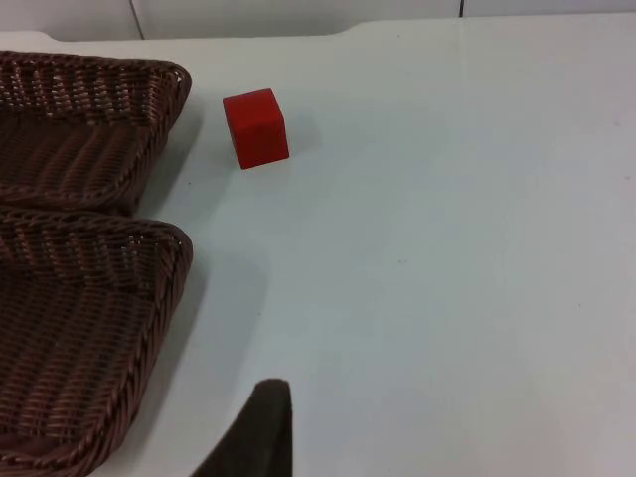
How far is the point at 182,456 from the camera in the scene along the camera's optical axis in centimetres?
40.3

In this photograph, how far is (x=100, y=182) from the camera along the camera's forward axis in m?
0.56

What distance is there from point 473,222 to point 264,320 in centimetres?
19.6

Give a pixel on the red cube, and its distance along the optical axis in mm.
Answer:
(255, 128), 552 mm

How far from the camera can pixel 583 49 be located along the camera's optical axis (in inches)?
26.09

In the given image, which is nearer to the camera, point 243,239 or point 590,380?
point 590,380

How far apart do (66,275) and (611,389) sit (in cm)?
41.3

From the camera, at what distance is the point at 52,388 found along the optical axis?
1.411 ft

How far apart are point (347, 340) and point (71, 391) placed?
0.20 m

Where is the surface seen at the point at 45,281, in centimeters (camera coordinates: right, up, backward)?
(-22.0, -2.1, -49.4)

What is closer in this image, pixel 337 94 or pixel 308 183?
pixel 308 183

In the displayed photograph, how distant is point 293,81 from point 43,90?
25.8cm

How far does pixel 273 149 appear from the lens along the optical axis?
0.58 meters

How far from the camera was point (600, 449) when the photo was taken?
1.259 feet

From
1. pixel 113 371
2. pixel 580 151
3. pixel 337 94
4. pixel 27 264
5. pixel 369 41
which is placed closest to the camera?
pixel 113 371

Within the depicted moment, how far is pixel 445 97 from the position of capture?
24.74 inches

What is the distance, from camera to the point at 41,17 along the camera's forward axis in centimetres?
77.1

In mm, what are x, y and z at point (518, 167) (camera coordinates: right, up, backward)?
(183, 80, -554)
